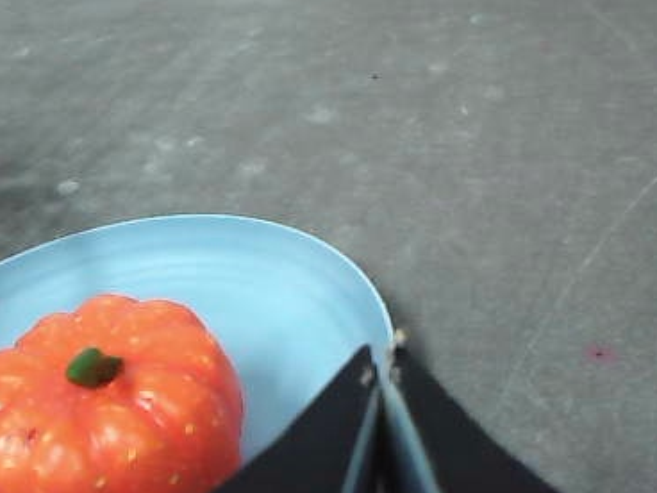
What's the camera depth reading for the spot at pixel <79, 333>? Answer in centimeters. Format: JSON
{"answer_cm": 25}
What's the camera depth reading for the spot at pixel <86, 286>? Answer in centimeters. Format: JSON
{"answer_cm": 35}
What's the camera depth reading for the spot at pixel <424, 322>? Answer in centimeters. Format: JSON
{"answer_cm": 31}
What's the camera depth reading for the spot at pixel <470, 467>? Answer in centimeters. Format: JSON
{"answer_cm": 9}
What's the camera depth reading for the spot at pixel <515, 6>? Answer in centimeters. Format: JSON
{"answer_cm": 56}
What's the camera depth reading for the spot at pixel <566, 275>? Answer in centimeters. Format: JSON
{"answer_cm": 32}
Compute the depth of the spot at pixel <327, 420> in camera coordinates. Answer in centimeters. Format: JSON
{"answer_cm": 10}
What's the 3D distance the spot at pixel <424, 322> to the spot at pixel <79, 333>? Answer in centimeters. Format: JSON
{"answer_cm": 13}
